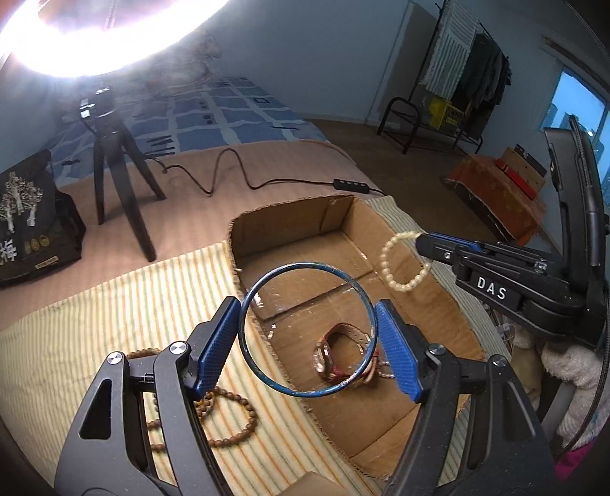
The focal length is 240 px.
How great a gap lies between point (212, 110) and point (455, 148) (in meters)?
2.849

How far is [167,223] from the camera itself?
0.282 m

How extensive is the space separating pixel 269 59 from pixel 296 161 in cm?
124.9

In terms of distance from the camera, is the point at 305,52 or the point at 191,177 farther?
the point at 305,52

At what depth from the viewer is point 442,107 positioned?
59.14 inches

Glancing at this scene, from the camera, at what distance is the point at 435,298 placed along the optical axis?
222mm

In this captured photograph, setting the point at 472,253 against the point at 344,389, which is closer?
the point at 472,253

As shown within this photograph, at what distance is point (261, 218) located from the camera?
0.788ft

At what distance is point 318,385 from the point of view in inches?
7.25

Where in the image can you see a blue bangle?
(308, 329)

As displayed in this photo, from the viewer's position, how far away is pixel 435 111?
1.565 meters

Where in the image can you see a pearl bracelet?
(404,263)

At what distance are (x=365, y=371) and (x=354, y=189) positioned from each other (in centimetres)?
32.0

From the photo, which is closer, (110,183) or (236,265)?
(236,265)

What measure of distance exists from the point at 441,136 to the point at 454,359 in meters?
2.889

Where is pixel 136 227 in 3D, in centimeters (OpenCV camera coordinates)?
(-19.6, -1.6, 22.2)

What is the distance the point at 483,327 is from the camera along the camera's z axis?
0.272 m

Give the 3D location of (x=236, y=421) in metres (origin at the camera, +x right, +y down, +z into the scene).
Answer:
(-0.058, 0.152, 0.150)

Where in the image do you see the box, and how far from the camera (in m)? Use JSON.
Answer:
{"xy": [289, 224], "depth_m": 0.270}

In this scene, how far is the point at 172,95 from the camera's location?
71.3 cm
